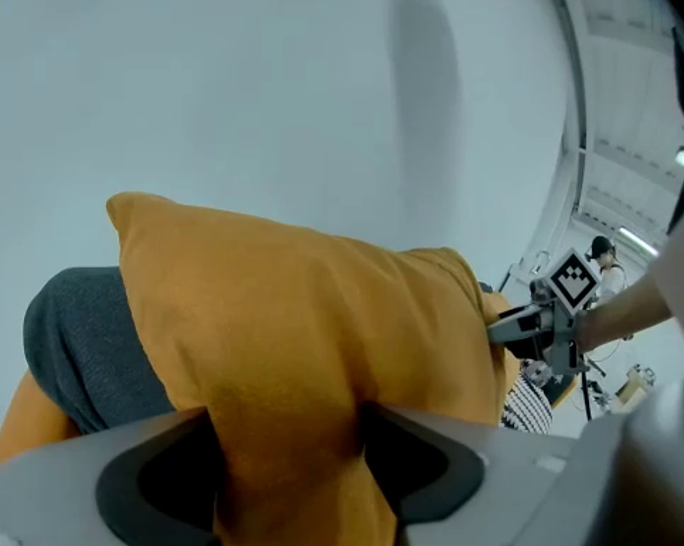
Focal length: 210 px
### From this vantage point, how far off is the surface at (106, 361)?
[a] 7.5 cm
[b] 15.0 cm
b

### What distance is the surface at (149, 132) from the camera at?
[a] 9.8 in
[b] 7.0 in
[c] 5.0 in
b

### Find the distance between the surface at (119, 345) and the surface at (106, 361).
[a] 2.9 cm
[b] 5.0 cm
a

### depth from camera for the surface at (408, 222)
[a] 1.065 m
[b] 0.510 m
b

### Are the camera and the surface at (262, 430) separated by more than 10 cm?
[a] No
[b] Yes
a

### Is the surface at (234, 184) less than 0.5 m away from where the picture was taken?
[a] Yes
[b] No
a

